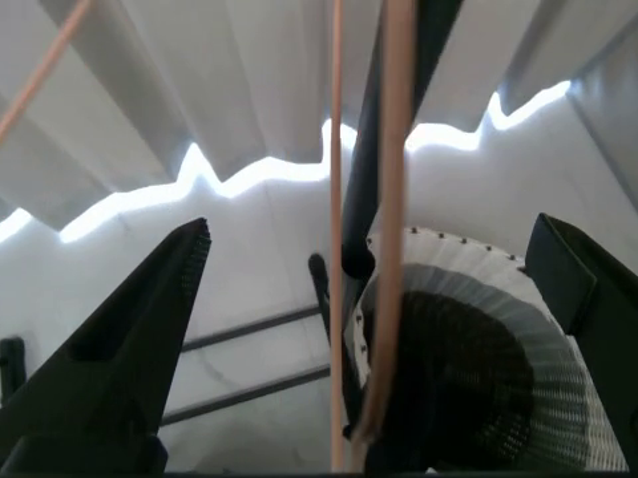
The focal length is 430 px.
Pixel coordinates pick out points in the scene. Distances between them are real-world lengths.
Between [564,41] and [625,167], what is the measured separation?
384 mm

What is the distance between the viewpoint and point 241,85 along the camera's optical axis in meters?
0.82

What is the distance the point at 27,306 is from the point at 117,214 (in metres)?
0.29

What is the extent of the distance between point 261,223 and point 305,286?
7.65 inches

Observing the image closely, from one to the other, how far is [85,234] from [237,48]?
63.5 cm

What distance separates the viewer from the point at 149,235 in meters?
1.08

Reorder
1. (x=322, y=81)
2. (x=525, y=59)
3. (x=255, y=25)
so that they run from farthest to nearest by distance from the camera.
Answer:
(x=525, y=59), (x=322, y=81), (x=255, y=25)

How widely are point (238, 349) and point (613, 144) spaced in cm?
112.8

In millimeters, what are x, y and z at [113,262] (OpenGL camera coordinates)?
(-499, -57, -1069)

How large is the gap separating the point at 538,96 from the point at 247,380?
3.623 feet

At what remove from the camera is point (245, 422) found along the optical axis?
0.99m

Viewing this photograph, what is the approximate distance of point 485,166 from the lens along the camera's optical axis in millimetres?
1143

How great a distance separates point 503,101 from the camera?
1158 millimetres

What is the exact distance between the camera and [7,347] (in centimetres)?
98.3

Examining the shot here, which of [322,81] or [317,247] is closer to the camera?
[322,81]

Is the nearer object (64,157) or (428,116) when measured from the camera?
(64,157)

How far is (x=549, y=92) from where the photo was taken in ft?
3.92

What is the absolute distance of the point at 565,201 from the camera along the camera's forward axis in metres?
1.14

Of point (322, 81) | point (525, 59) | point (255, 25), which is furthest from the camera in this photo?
point (525, 59)

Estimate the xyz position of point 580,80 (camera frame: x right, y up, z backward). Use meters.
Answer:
(0.730, 0.444, -1.156)

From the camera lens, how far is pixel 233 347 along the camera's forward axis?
102.9 cm

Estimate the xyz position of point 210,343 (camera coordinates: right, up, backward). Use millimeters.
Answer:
(-255, -248, -1032)
